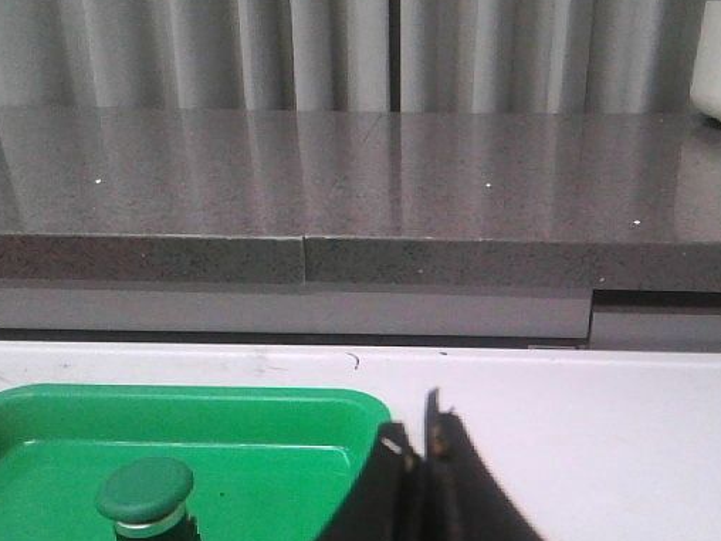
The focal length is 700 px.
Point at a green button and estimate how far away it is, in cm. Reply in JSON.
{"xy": [144, 490], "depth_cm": 28.9}
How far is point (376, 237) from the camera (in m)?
0.54
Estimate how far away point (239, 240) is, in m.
0.54
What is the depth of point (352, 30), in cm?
109.8
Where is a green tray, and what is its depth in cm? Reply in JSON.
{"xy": [276, 455], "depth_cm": 43.7}
